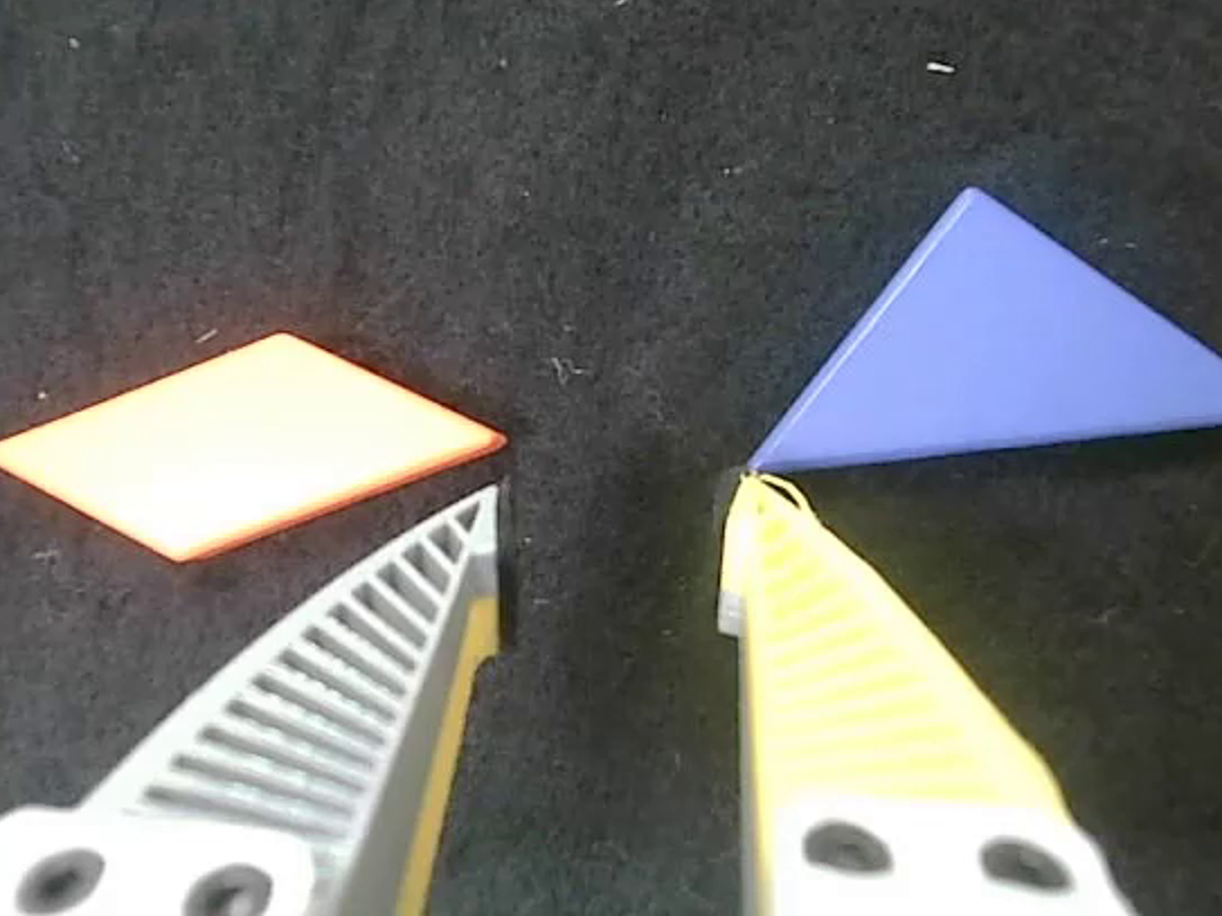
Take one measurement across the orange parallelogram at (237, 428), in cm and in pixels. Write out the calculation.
True size ≈ 2.9 cm
Edges: (212, 359), (275, 530)
Apparent size = √((275 - 212)² + (530 - 359)²) = 182 px
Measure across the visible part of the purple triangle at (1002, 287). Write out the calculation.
True size ≈ 3.2 cm
Edges: (993, 199), (1020, 447)
Apparent size = √((1020 - 993)² + (447 - 199)²) = 249 px
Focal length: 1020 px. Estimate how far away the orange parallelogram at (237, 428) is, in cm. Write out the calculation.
Distance = focal length · true size / apparent size = 1020 · 2.9 / 182 = 16.3 cm
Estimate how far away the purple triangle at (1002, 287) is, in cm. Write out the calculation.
Distance = focal length · true size / apparent size = 1020 · 3.2 / 249 = 13.1 cm
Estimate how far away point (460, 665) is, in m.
0.115
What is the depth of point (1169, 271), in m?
0.139
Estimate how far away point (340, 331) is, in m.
0.159
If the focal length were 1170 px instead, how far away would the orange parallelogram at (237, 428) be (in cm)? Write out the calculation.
Distance = focal length · true size / apparent size = 1170 · 2.9 / 182 = 18.6 cm
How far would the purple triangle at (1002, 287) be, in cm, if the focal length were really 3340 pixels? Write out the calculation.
Distance = focal length · true size / apparent size = 3340 · 3.2 / 249 = 42.9 cm
